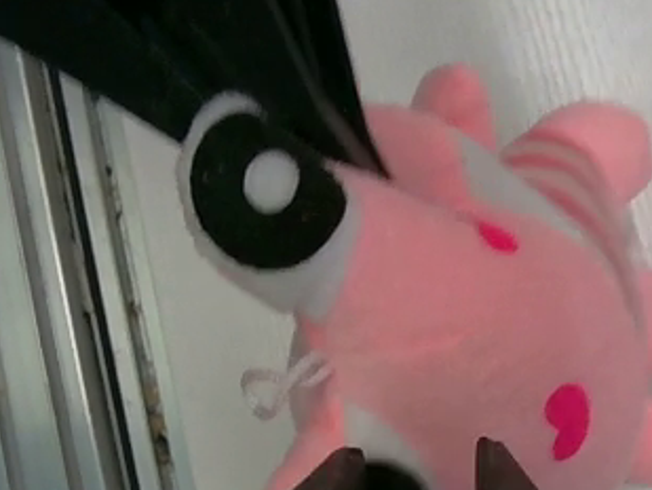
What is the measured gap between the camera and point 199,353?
1.255 feet

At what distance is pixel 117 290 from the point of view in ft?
1.323

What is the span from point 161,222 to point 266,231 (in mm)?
256

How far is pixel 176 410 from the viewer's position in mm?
382

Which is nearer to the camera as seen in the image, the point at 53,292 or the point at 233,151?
the point at 233,151

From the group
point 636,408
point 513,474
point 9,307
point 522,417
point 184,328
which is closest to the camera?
point 513,474

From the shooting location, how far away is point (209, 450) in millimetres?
373

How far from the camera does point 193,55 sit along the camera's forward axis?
16.1 centimetres

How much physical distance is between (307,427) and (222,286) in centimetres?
23.0

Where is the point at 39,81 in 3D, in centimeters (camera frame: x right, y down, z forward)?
(-13.6, -7.7, 43.7)

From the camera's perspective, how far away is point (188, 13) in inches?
5.96

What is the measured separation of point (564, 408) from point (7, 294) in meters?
0.326

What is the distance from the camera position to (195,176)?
0.505 ft

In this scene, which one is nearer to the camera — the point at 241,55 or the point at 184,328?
the point at 241,55

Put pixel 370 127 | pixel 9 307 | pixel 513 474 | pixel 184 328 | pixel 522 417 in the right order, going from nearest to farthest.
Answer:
1. pixel 513 474
2. pixel 522 417
3. pixel 370 127
4. pixel 184 328
5. pixel 9 307

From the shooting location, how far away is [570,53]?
1.166ft

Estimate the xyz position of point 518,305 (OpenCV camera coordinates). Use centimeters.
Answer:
(3.6, 1.1, 15.3)

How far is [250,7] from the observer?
152mm

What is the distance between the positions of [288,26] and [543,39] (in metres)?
0.230

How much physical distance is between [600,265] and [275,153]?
0.073 metres

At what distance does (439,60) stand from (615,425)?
0.777ft

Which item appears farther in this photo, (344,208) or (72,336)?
(72,336)

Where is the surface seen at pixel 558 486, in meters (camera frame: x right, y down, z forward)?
(0.047, 0.049, 0.160)
